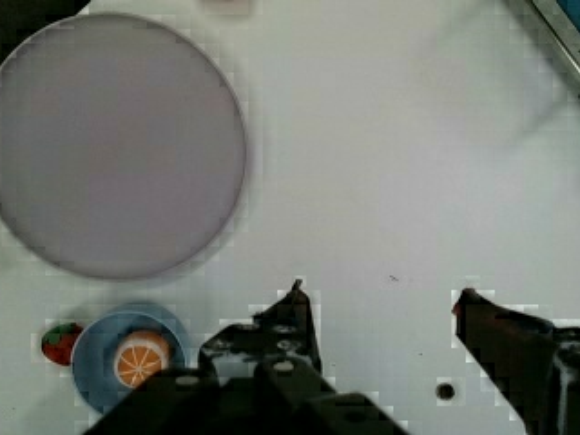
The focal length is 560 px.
> is the spot at (406, 294) closer than 1 m to the camera
Yes.
> Has the spot at (73, 394) got more than 1 m of space between it and the camera?
No.
> Do you think the spot at (571, 182) or the spot at (325, 410) is closer to the camera?
The spot at (325, 410).
> The spot at (64, 365) is how far from the camera in meters?
Approx. 0.526 m.
